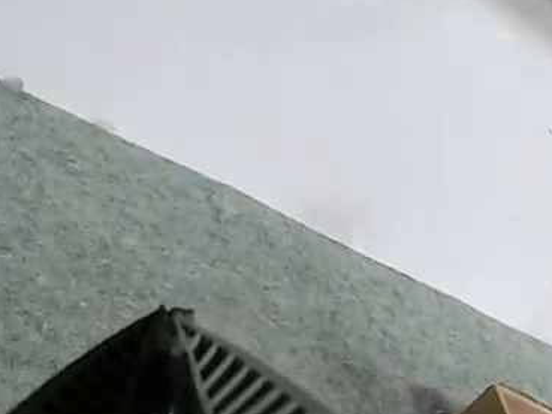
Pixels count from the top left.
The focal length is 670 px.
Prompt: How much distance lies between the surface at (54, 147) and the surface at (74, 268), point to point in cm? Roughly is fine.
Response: 11 cm or so.

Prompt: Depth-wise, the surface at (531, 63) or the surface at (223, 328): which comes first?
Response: The surface at (223, 328) is nearer.

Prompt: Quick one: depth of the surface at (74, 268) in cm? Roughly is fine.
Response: 32 cm.

